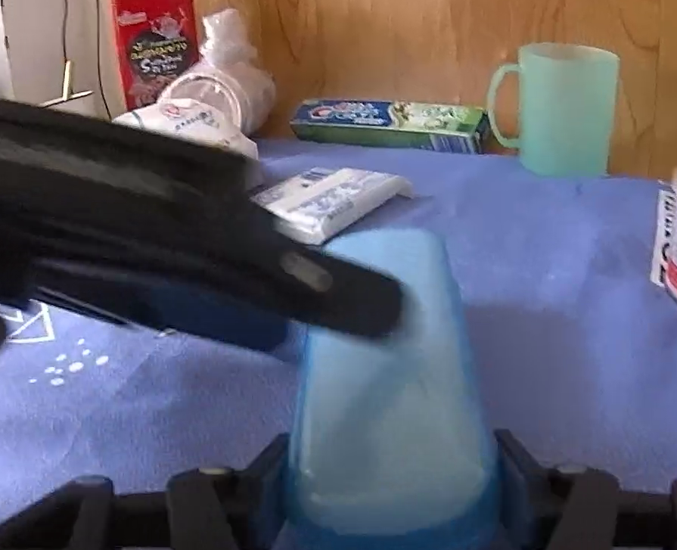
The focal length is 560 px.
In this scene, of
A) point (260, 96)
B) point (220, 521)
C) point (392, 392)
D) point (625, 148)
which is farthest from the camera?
point (260, 96)

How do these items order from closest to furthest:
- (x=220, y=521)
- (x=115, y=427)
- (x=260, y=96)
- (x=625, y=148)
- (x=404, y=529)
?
(x=220, y=521) → (x=404, y=529) → (x=115, y=427) → (x=625, y=148) → (x=260, y=96)

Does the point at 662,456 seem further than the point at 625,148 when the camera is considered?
No

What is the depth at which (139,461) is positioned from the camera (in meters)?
0.17

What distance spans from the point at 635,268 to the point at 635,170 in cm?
24.7

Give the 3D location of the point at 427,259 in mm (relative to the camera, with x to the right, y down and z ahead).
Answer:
(28, -5, 178)

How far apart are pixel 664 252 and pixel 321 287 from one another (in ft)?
0.78

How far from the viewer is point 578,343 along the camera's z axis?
0.20 meters

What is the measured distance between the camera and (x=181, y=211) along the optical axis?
0.301 ft

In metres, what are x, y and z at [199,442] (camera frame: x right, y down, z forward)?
(-0.047, 0.055, 0.177)

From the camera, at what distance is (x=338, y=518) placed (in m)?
0.10

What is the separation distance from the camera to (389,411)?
121 mm

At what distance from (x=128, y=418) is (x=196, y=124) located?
0.23 m

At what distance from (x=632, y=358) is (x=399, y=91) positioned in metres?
0.44

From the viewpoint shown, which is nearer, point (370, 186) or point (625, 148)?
point (370, 186)

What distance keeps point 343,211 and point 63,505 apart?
255mm

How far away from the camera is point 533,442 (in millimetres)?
160

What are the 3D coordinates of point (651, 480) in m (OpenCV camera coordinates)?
(0.090, 0.059, 0.137)

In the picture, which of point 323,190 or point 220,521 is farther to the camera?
point 323,190

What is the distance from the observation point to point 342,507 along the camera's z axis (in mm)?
102

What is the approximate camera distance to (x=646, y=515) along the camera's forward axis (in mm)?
76

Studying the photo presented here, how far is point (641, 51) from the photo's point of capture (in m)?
0.41

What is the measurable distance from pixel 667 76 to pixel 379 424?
45.1cm
